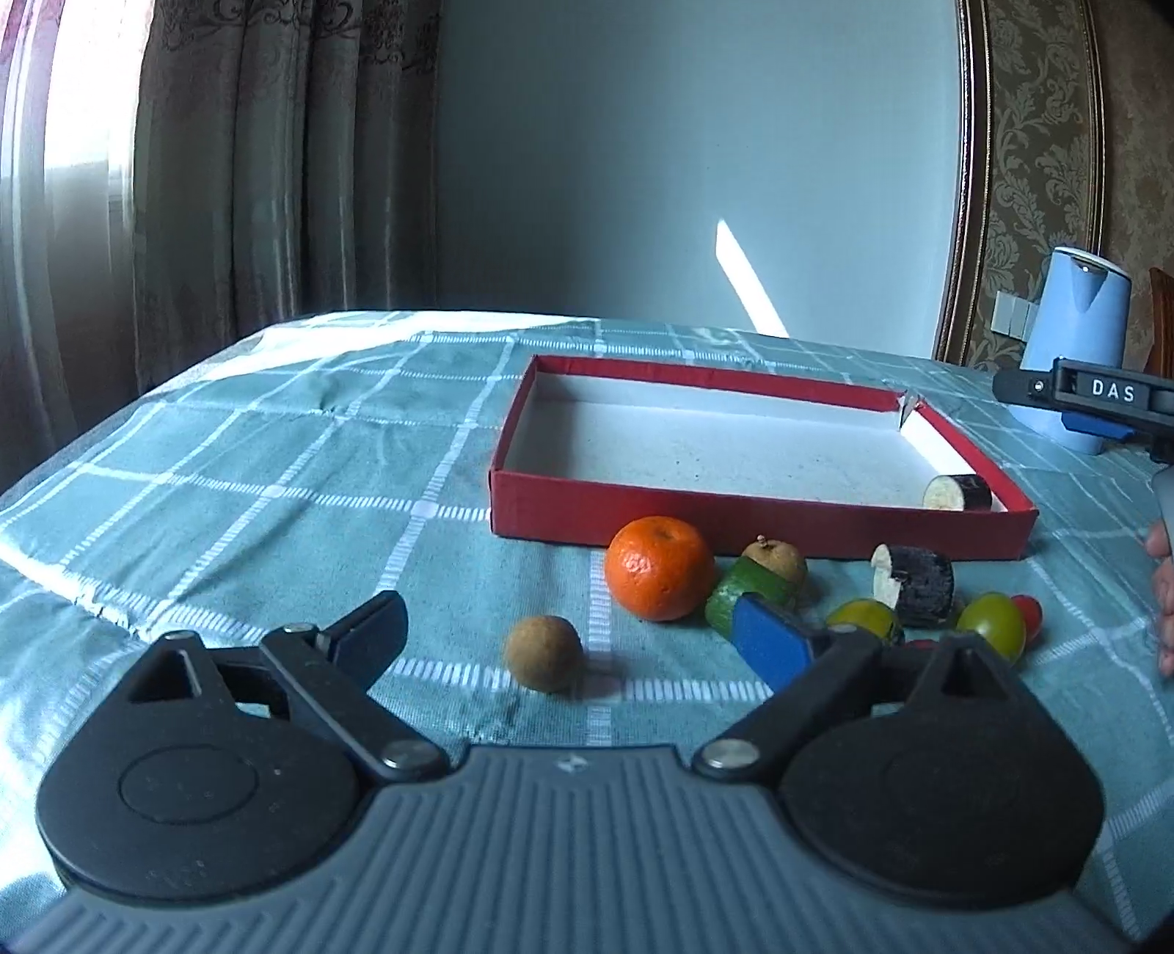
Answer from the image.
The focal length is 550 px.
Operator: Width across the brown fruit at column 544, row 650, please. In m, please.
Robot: 0.026 m.
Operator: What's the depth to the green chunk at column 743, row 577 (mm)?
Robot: 193 mm.
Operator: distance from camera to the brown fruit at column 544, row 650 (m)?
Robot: 0.168 m.
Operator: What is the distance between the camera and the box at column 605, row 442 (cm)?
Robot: 35.0 cm.
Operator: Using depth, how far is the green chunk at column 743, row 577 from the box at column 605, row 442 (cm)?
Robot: 17.2 cm.
